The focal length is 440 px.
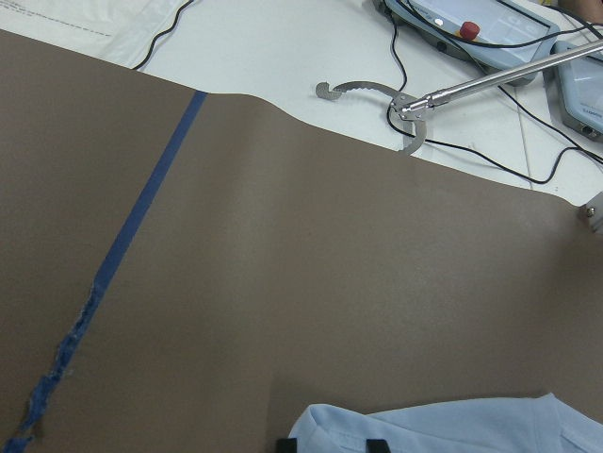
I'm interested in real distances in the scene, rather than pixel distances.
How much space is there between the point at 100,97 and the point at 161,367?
0.229 m

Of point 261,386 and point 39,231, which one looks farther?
point 39,231

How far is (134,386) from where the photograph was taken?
9.58 inches

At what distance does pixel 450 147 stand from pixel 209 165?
374mm

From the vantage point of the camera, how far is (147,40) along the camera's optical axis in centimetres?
56.9

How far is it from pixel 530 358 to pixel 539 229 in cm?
12.5

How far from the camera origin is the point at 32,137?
0.321 m

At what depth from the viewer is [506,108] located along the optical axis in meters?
0.672

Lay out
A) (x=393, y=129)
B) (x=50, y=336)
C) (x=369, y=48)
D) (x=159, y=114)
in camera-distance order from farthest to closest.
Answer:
(x=369, y=48), (x=393, y=129), (x=159, y=114), (x=50, y=336)

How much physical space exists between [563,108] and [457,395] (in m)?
0.586

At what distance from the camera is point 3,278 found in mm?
260

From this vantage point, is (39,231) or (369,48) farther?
(369,48)

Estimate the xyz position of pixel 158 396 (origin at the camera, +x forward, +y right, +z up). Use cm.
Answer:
(24.3, -7.9, -9.3)

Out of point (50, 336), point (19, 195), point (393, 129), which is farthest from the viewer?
point (393, 129)

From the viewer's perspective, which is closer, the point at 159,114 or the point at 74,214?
the point at 74,214

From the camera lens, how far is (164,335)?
0.861ft

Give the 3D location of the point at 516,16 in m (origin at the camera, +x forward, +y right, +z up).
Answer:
(0.793, 0.390, 0.386)

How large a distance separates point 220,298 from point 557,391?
238mm

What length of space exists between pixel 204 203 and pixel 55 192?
10.0 centimetres

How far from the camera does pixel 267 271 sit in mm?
302

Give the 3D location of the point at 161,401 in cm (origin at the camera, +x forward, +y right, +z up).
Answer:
(24.2, -7.8, -9.5)

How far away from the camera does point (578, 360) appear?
31.7cm

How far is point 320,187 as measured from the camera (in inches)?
13.99
